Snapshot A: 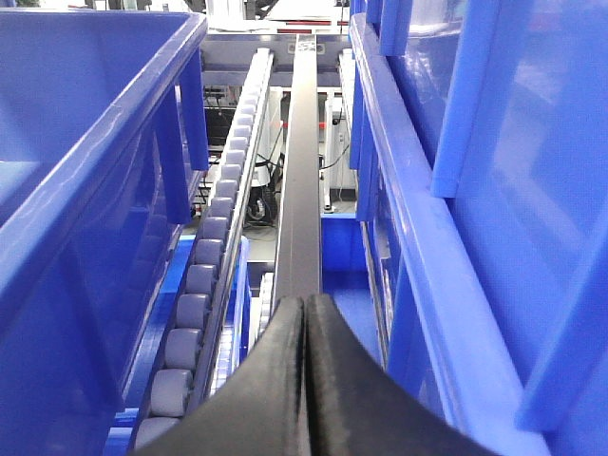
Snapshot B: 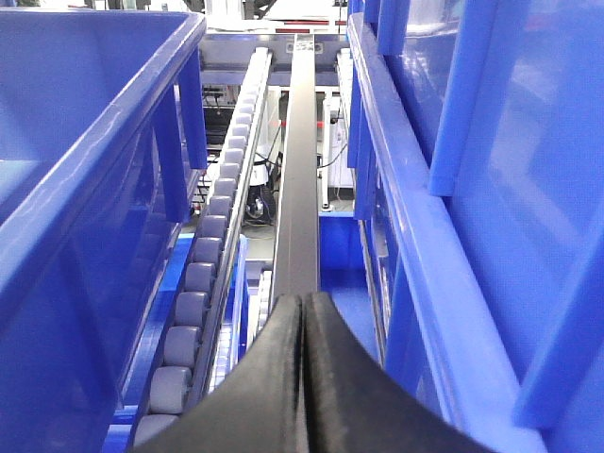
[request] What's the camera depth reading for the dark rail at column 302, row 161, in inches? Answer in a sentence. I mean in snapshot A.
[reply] The camera sees the dark rail at column 302, row 161 at a depth of 21.0 inches.
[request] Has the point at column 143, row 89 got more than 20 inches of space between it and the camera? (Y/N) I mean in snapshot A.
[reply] N
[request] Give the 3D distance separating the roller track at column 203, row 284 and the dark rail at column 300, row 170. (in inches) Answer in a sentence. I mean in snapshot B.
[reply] From the roller track at column 203, row 284 to the dark rail at column 300, row 170 it is 7.0 inches.
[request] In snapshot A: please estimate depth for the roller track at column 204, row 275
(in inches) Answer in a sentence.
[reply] The roller track at column 204, row 275 sits 16.1 inches from the camera.
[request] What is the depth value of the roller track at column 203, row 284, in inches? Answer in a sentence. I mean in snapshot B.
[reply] Seen from the camera, the roller track at column 203, row 284 lies at a depth of 15.8 inches.
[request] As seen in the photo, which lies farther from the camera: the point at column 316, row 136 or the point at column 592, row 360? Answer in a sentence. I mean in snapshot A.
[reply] Of the point at column 316, row 136 and the point at column 592, row 360, the one farther from the camera is the point at column 316, row 136.
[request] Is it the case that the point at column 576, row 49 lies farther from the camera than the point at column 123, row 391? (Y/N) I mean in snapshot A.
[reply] N
